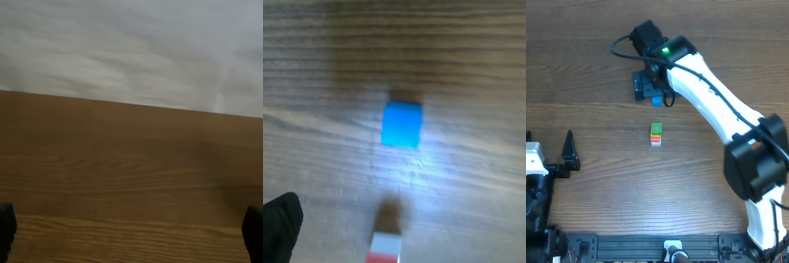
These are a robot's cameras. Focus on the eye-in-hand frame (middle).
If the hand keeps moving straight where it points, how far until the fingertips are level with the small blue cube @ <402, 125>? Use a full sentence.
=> Only counting the approach direction, the small blue cube @ <402, 125> is forward of the fingertip plane by 6.9 centimetres.
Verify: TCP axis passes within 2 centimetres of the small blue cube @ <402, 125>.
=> Yep
